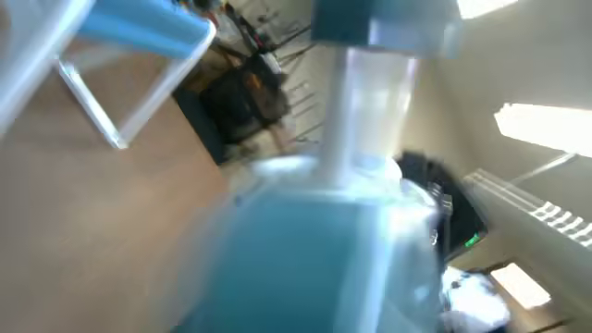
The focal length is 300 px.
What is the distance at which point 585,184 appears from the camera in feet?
7.955

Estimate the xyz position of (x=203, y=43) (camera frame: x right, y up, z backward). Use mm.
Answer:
(-145, 208, -499)

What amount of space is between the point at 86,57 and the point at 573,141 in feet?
10.243

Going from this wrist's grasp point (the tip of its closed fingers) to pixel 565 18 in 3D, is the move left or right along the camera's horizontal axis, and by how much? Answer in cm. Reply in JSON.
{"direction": "right", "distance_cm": 185.1}

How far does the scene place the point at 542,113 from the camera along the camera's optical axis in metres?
2.449

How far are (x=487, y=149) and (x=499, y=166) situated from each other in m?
0.221

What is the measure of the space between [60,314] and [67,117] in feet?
1.037

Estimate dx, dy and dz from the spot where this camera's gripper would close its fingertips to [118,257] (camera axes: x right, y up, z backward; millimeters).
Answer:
(-265, -104, -366)

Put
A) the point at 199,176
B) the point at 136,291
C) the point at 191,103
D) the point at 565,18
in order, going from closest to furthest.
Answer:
the point at 136,291
the point at 199,176
the point at 191,103
the point at 565,18

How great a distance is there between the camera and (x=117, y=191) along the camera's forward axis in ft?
1.736

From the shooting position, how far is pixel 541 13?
82.27 inches

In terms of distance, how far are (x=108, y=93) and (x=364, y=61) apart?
2.305 ft

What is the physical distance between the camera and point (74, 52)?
598mm

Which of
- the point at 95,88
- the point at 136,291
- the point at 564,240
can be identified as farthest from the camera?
the point at 564,240

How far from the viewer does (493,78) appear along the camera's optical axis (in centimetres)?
269.6

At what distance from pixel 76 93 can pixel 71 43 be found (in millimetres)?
149

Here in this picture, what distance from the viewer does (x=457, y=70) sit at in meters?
2.980

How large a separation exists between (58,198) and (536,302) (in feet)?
11.831

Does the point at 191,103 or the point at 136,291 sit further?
the point at 191,103

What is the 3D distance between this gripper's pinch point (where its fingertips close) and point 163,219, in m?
0.572

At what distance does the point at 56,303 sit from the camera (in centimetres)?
35.3

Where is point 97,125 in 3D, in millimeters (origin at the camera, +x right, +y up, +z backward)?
(-353, 78, -548)

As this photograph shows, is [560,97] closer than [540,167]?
Yes

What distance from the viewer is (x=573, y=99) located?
2264 millimetres

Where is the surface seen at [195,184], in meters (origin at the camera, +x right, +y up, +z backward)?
(-0.249, -0.045, -0.794)

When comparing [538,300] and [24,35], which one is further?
[538,300]

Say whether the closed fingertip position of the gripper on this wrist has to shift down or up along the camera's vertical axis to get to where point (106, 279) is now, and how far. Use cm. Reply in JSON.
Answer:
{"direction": "down", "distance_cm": 12.5}
